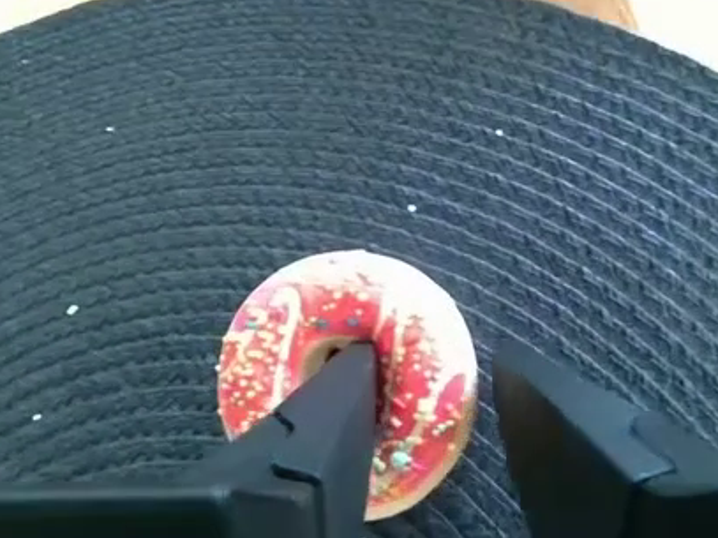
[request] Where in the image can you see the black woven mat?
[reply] (80, 210)
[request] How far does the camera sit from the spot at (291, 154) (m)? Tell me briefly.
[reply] The camera sees the spot at (291, 154) at a depth of 0.13m.
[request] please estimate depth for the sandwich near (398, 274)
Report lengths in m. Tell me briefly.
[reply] There isn't a sandwich in this view.
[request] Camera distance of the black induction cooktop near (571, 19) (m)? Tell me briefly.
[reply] I don't see the black induction cooktop anywhere in the frame.
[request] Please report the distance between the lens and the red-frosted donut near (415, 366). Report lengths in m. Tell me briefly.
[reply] Measured from the camera, the red-frosted donut near (415, 366) is 0.10m away.
